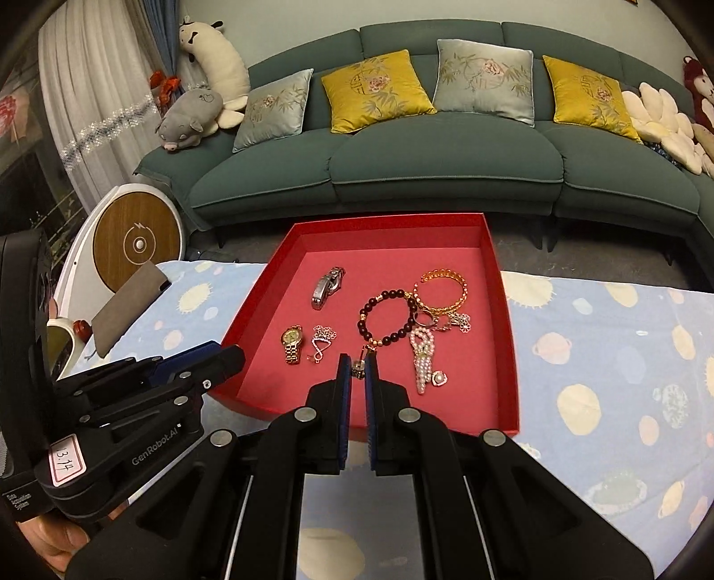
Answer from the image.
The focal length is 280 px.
Of the pair the surface at (532,160) and the surface at (506,421), the one farther out is the surface at (532,160).
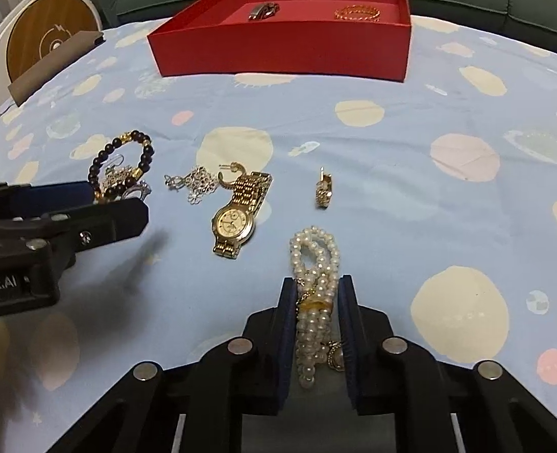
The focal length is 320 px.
Of the pair the surface at (524,373) and the patterned cloth at (495,205), the one farther out is the patterned cloth at (495,205).
